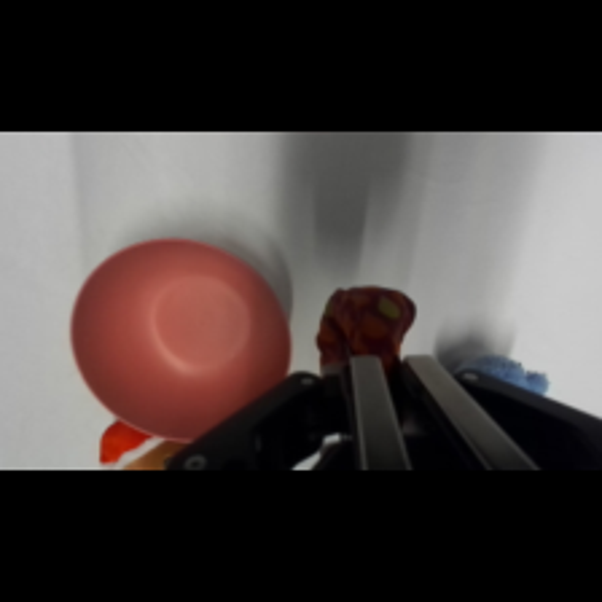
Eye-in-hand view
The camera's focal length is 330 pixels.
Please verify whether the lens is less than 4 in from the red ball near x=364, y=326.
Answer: no
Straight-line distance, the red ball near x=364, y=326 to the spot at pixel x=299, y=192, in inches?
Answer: That's roughly 7.3 in.
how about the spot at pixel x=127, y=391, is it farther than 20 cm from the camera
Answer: yes
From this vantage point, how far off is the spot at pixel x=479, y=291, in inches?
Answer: Somewhere near 12.1 in.
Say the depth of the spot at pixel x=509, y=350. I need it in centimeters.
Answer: Looks like 32.4 cm.
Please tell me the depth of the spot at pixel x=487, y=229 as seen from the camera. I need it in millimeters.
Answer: 294 mm, roughly.
